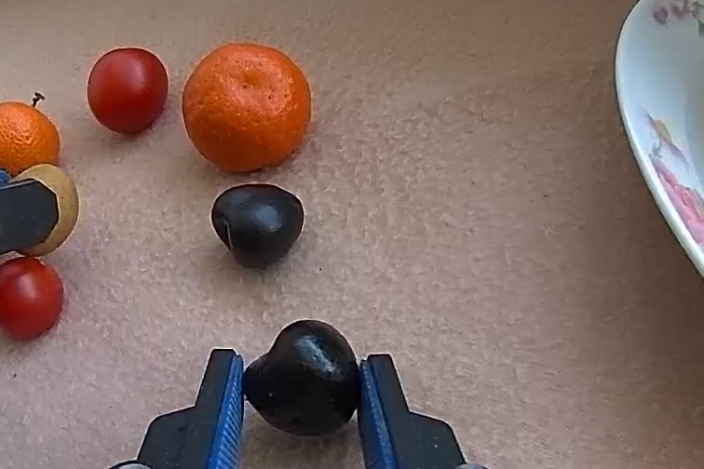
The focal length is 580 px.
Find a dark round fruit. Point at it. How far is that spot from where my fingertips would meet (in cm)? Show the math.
Where the fingertips would meet: pixel (297, 382), depth ≈ 12.9 cm
Dark round fruit: pixel (302, 382), depth ≈ 11.4 cm
Forward = object depth − fingertip depth = 11.4 − 12.9 = -1.5 cm
Right of the fingertips ≈ 0.1 cm
Down from the fingertips ≈ -0.4 cm
Straight-line distance = √(forward² + right² + down²) = √((-1.5)² + 0.1² + (-0.4)²) = 1.6 cm
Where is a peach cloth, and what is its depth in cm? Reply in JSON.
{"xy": [488, 239], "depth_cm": 14.7}
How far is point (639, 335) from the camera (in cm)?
12.1
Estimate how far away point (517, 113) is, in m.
0.170
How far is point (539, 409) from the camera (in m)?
0.118
